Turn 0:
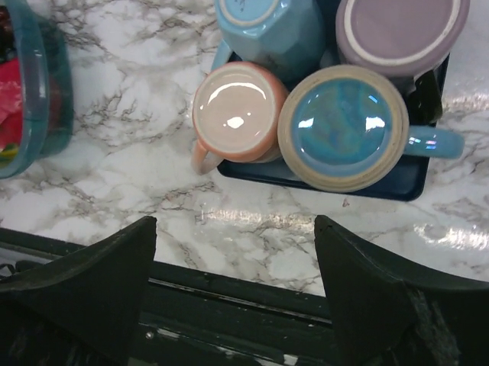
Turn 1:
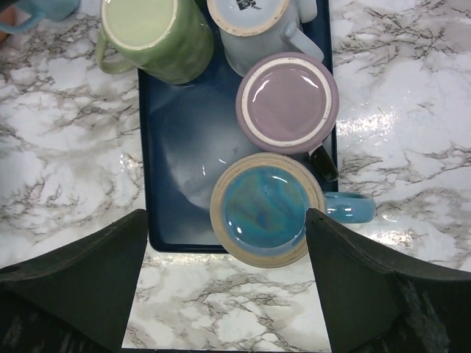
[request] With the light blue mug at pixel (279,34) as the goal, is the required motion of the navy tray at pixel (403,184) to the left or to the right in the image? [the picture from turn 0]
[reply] left
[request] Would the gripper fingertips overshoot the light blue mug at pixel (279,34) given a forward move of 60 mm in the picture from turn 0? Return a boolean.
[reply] false
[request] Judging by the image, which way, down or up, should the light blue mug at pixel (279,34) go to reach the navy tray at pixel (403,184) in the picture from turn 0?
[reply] down
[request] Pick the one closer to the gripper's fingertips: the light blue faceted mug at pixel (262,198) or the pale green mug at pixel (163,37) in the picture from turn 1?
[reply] the light blue faceted mug
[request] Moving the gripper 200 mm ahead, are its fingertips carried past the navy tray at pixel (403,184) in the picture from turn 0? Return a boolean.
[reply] true
